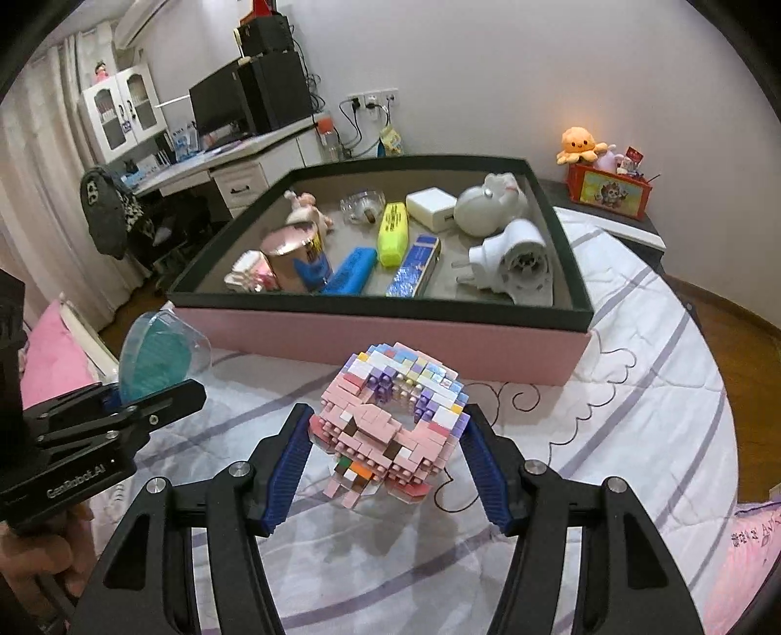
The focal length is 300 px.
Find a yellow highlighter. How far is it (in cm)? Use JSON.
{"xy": [393, 235], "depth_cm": 24.6}
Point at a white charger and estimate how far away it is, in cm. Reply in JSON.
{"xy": [432, 205], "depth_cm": 25.9}
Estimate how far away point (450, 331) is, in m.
0.144
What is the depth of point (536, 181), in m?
0.219
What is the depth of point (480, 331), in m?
0.139
